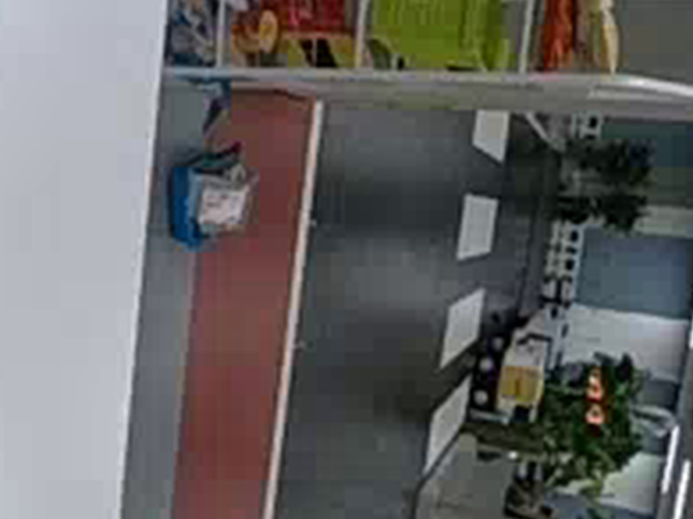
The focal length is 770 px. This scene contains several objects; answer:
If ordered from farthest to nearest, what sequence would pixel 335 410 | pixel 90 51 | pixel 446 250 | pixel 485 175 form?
pixel 485 175 → pixel 446 250 → pixel 335 410 → pixel 90 51

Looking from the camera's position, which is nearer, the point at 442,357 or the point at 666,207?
the point at 442,357

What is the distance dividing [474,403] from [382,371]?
13.476 ft

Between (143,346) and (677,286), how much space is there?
40.814 ft

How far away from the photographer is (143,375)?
6.780 feet

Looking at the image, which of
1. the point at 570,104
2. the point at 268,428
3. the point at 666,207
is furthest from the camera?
the point at 666,207

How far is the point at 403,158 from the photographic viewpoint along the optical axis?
14.859 feet

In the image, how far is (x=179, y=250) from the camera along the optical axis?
7.112 feet

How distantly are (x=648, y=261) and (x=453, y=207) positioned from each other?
27.134 feet

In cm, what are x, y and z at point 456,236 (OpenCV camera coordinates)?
(82.7, -17.7, 637.9)

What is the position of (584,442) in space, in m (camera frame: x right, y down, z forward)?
(2.461, 1.959, 8.787)

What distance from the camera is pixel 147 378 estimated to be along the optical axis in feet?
6.844

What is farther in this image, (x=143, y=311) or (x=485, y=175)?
(x=485, y=175)

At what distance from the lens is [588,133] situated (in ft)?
44.731

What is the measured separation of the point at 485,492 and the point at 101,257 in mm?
9043

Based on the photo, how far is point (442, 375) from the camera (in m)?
6.730

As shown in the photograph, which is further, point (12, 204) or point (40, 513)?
point (40, 513)

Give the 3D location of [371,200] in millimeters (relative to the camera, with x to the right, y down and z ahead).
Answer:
(106, -296, 4030)

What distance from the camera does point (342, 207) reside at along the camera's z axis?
3587 mm

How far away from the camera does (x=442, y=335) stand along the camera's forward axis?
6456 mm

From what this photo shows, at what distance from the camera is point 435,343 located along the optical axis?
618.5 cm

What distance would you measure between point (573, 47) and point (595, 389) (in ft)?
28.236

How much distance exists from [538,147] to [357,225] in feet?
23.360
